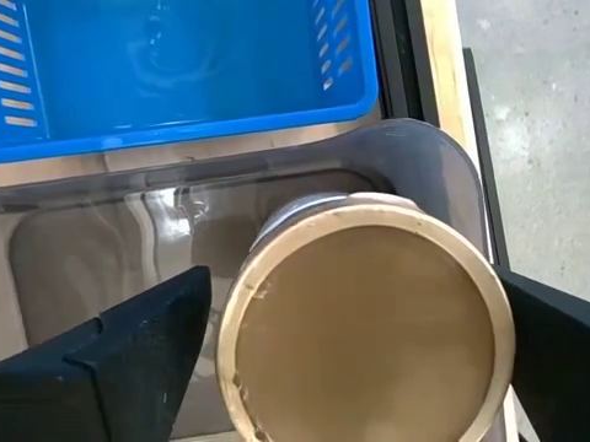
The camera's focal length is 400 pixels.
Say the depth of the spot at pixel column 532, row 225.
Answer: About 101.7 cm.
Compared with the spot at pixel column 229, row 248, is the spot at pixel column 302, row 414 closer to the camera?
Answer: yes
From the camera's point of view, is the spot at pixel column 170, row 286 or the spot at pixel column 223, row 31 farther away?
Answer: The farther one is the spot at pixel column 223, row 31.
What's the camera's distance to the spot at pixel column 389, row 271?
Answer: Roughly 7.5 cm.
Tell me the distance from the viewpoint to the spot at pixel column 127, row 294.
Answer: Maybe 19.2 cm.
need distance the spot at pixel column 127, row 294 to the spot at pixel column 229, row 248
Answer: Looks like 5.3 cm.
